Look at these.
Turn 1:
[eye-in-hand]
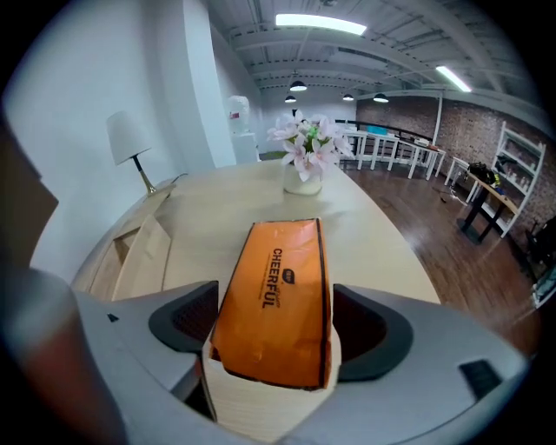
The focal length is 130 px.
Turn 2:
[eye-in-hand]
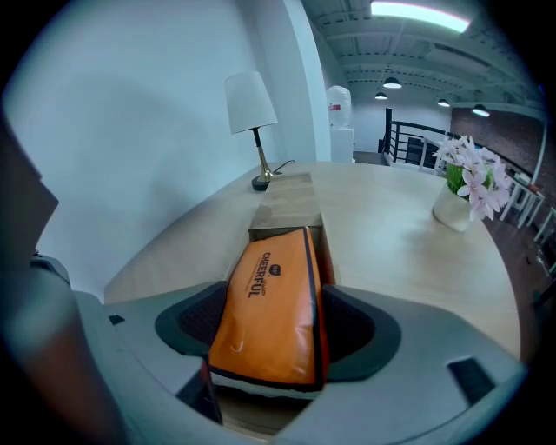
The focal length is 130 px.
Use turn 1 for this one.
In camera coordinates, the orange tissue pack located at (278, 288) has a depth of 0.096 m.
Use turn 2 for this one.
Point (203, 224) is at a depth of 0.369 m.
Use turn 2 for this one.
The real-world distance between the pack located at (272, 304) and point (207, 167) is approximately 0.603 m.
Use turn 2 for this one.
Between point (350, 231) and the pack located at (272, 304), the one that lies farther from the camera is point (350, 231).
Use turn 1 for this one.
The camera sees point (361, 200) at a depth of 0.293 m.
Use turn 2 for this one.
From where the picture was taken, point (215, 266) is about 0.242 m away.
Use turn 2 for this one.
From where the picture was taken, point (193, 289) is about 0.065 m away.
